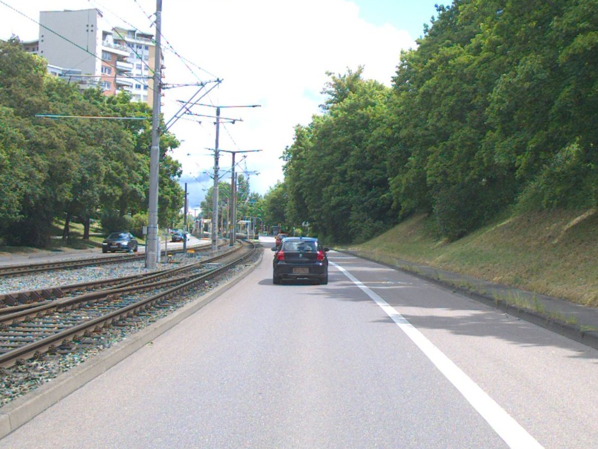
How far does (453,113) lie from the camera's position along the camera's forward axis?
45714mm

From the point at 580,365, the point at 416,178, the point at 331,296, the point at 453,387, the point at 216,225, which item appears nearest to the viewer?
the point at 453,387

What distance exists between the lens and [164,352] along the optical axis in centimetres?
1143

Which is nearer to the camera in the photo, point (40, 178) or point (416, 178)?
point (40, 178)

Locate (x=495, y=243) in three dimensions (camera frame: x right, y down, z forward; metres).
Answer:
(8.05, 0.73, 35.36)

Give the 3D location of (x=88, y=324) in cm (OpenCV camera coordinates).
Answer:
(-365, 165, 1529)

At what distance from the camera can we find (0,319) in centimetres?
1512

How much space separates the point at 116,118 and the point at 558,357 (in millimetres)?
69964

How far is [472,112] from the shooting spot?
44419 millimetres

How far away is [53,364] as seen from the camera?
9731 millimetres

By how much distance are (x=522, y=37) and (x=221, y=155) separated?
144 feet

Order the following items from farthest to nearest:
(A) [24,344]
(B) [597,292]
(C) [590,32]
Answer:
(C) [590,32] > (B) [597,292] > (A) [24,344]

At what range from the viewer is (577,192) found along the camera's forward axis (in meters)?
33.2

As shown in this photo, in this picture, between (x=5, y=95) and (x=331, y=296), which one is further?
(x=5, y=95)

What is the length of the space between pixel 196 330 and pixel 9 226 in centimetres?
3935

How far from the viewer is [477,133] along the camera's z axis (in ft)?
145

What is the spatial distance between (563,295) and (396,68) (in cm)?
5776

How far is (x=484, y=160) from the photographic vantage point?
37864 millimetres

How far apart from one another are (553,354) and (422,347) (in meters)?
1.75

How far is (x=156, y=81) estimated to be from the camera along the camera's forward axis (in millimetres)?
36011

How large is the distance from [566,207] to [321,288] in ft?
45.1

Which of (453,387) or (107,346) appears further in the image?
(107,346)

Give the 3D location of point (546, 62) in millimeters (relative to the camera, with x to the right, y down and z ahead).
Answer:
(7204, -4482, 25027)
